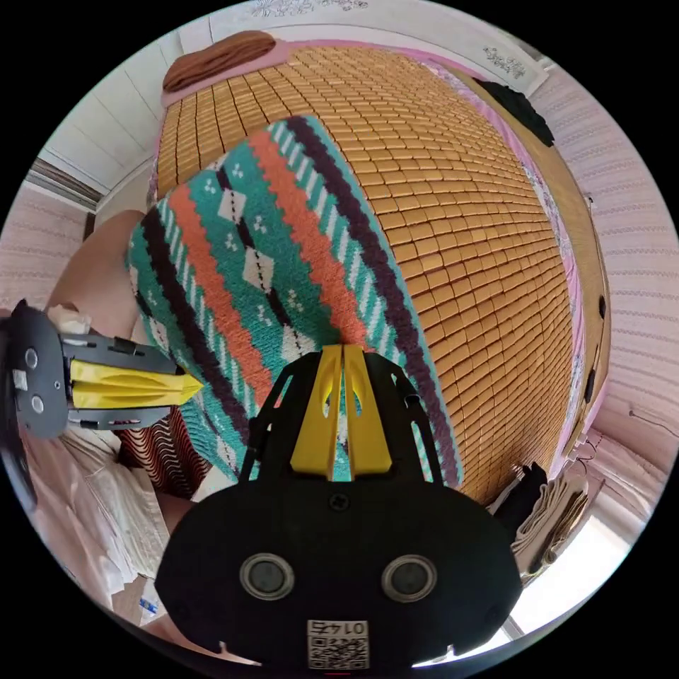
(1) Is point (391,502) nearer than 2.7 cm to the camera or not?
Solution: No.
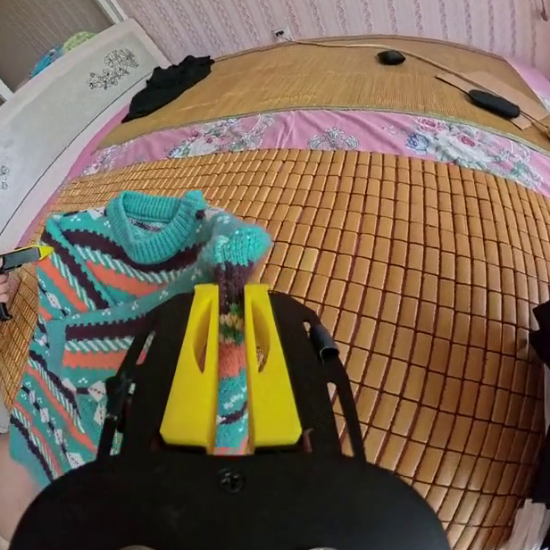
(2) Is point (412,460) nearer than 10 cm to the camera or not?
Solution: No.
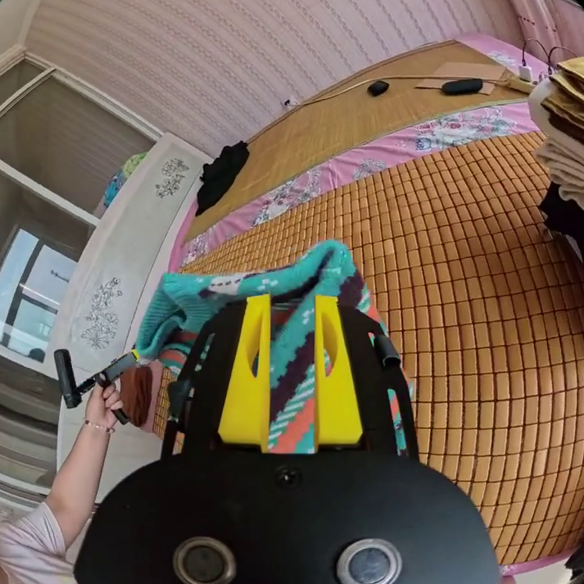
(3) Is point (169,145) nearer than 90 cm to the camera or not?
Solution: No.
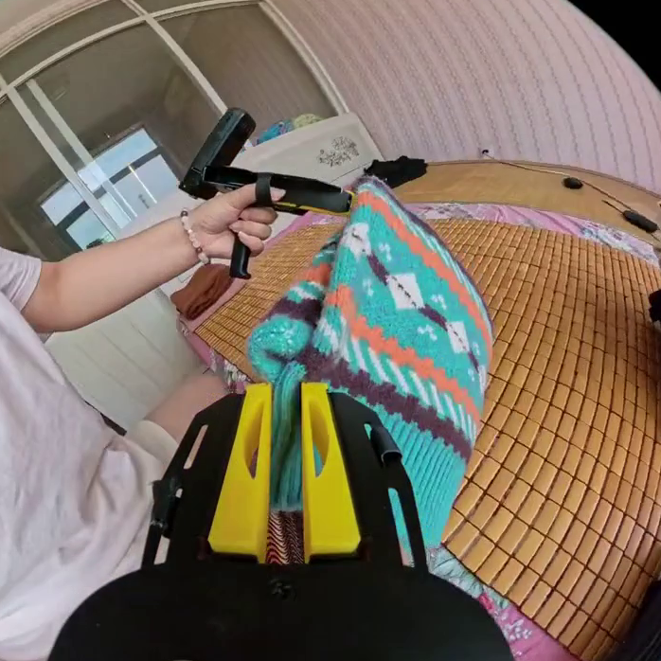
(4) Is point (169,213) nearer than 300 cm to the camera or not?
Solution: Yes.
